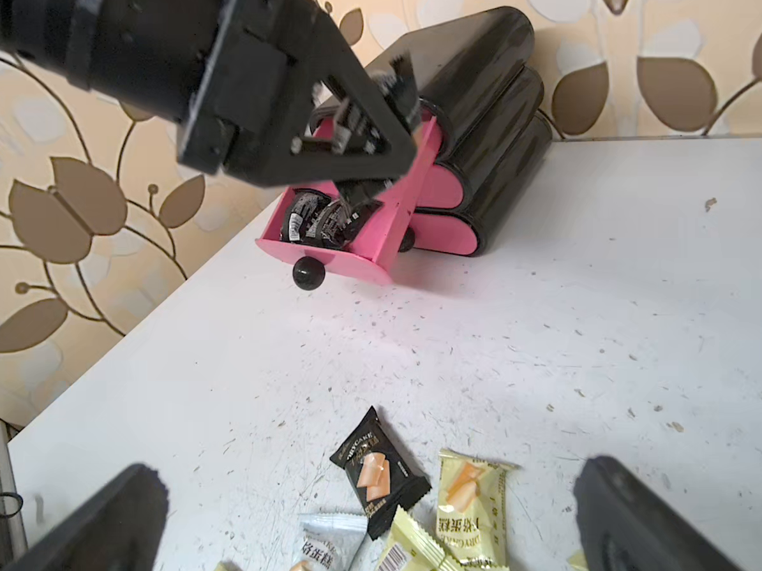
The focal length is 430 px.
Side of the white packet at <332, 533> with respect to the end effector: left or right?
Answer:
To reach the white packet at <332, 533>, the hand has to go left.
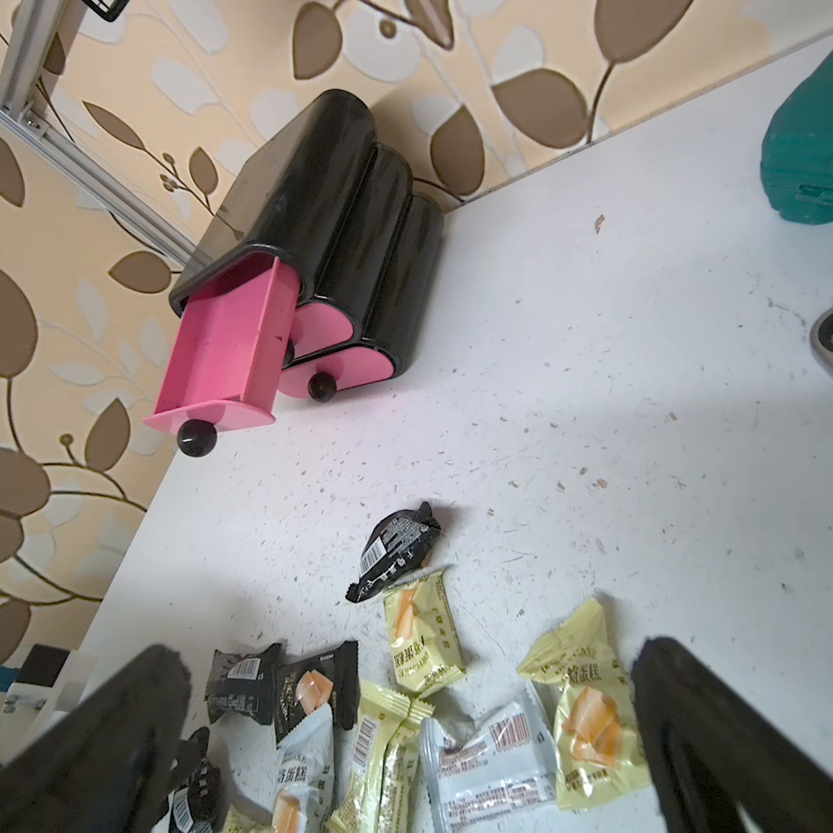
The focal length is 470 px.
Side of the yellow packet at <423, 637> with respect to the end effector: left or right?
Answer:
To reach the yellow packet at <423, 637>, the hand has to go right.
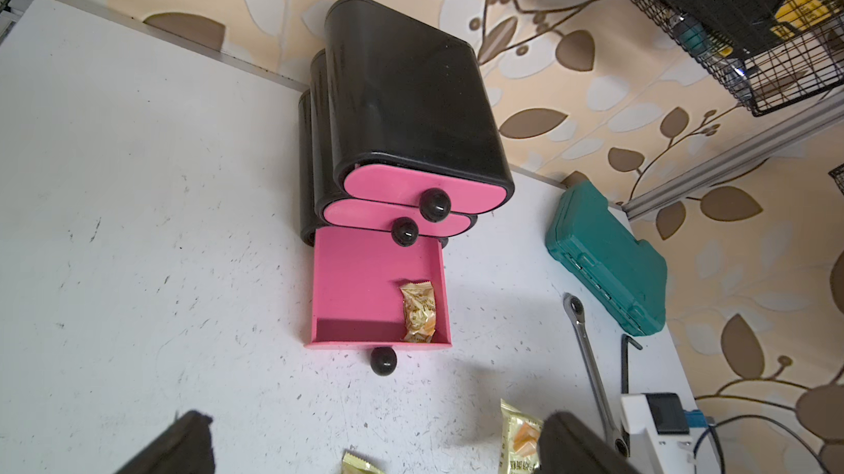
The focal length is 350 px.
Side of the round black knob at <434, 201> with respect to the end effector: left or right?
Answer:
To reach the round black knob at <434, 201>, the hand has to go right.
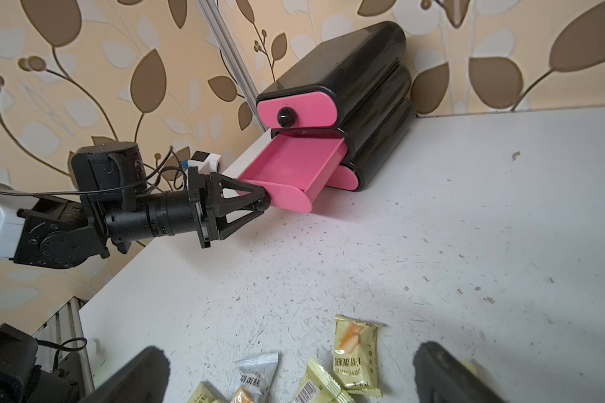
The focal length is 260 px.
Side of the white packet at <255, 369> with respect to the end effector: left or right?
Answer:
To reach the white packet at <255, 369>, the hand has to go left.
